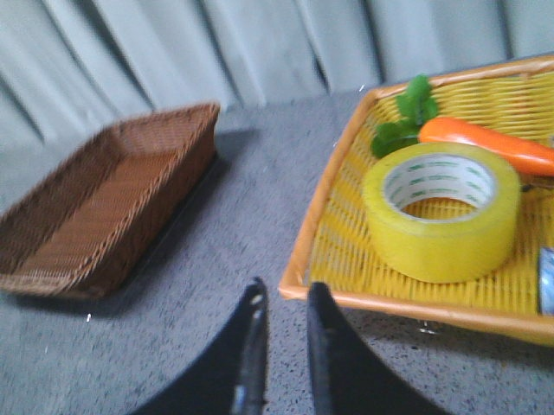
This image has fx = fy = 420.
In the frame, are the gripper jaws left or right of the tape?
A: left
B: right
A
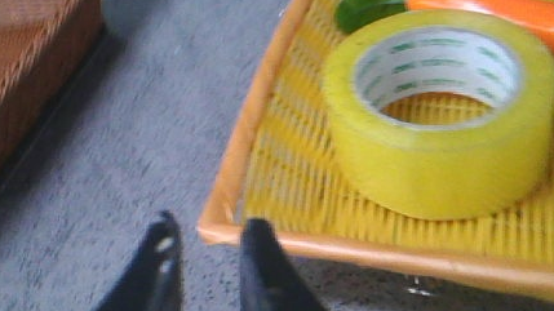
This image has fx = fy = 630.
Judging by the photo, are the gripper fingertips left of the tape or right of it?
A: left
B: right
A
